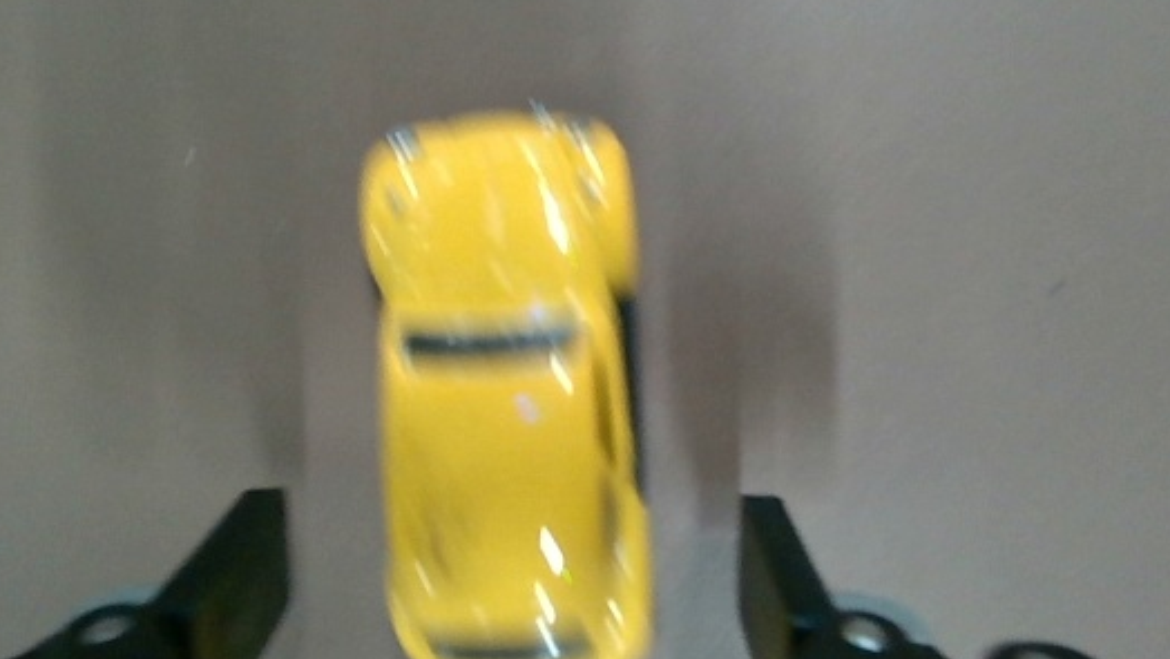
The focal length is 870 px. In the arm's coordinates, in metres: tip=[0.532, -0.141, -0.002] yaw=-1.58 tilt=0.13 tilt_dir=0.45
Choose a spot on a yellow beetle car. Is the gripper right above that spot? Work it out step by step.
Yellow beetle car: pixel (499, 215)
Going straight down, the gripper lands at: (520, 521)
Offset right in the picture ≈ 0.001 m
Offset up in the picture ≈ 0.058 m
Picture right, in the arm's axes = (cos(yaw), sin(yaw)) = (cos(-1.58), sin(-1.58)) = (-0.009, -1.000)
Picture up, in the arm's axes = (-sin(yaw), cos(yaw)) = (1.000, -0.009)
Move = offset right × picture right + offset up × picture up = 0.001 × (-0.009, -1.000) + 0.058 × (1.000, -0.009) = (0.058, -0.002) m
Goal = tip + move = (0.532, -0.141) + (0.058, -0.002) = (0.590, -0.143) m
Distance to move = √(0.058² + (-0.002)²) = 0.058 m
Lined up (within 0.02 m)? 0.058 ≥ 0.02, so no
